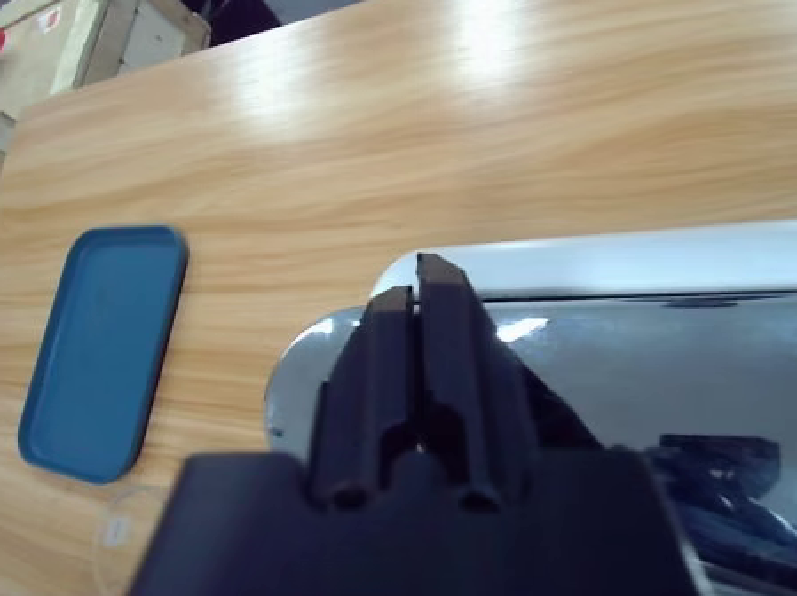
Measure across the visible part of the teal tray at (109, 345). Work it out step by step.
True size ~ 22.9 cm
Edge pixels: (70, 476), (133, 228)
Size in the image = sqrt((133 - 70)**2 + (476 - 228)**2) = 256 px
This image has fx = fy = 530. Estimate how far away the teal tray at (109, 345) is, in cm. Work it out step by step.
Depth = focal length * true size / size in the image = 530 * 22.9 / 256 = 47.4 cm
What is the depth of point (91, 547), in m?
0.434
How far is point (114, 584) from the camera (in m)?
0.414
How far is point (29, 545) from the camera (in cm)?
46.6
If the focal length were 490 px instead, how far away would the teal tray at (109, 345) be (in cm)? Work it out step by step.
Depth = focal length * true size / size in the image = 490 * 22.9 / 256 = 43.8 cm
